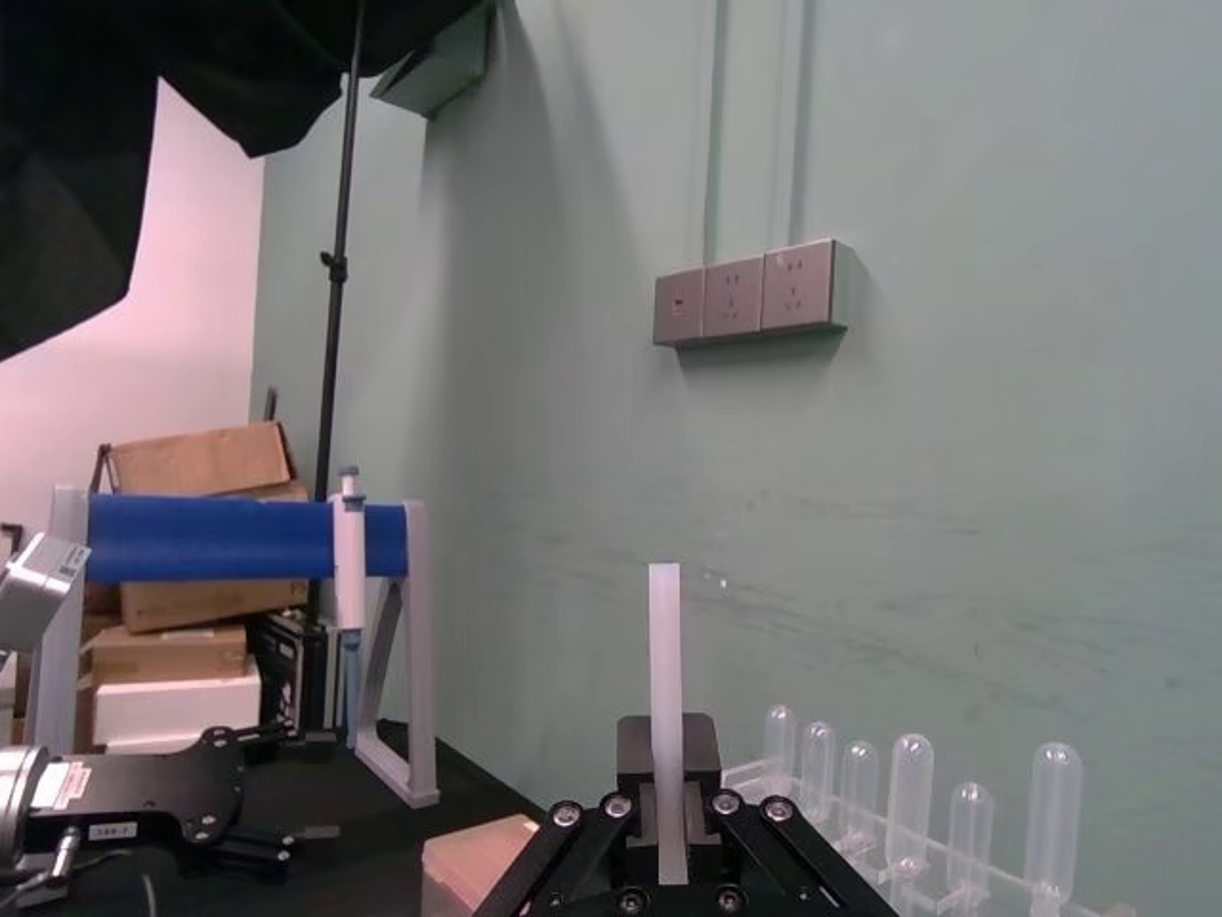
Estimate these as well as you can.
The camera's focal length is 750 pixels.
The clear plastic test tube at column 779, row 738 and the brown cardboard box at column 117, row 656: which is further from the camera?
brown cardboard box
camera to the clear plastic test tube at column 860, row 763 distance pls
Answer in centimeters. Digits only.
29.7
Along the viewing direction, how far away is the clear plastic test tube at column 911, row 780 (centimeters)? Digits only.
27.7
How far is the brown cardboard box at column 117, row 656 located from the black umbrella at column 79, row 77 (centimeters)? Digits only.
111.8
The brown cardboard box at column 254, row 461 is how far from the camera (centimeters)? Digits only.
177.5
